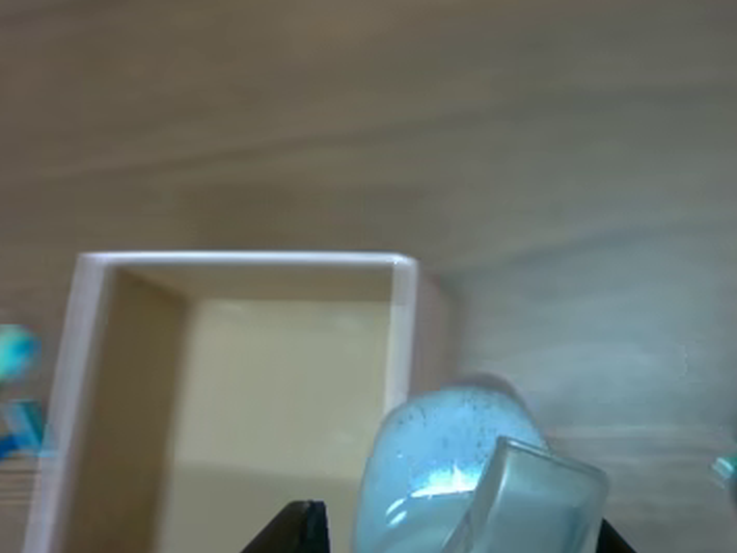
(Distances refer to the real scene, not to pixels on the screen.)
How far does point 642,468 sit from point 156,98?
439mm

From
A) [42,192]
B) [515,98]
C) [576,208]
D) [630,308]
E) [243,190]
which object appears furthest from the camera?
[42,192]

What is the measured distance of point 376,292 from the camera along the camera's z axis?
1.341 feet

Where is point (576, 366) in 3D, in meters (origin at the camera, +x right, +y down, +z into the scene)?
(0.123, 0.053, 0.386)

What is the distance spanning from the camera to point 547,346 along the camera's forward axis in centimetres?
39.5

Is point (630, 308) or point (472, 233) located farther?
point (472, 233)

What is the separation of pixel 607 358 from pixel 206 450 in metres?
0.26

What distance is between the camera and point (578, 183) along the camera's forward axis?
415mm

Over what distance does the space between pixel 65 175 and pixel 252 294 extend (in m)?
0.21

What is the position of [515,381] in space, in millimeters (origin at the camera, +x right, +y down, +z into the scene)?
(89, 63, 395)

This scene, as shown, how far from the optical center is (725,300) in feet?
1.21

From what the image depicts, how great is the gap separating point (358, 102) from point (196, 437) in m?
0.25

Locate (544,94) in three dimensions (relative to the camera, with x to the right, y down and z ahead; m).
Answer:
(0.117, -0.120, 0.438)

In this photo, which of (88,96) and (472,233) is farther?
(88,96)

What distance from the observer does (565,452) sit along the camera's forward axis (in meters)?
0.37

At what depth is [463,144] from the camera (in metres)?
0.45

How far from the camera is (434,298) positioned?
39.4cm

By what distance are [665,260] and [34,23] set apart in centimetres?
55.0

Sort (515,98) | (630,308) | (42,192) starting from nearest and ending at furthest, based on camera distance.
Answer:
(630,308), (515,98), (42,192)

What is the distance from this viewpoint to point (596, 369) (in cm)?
38.2

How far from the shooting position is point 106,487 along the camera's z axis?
1.284ft

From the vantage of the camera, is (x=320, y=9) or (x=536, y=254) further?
(x=320, y=9)

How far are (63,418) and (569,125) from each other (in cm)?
34.4
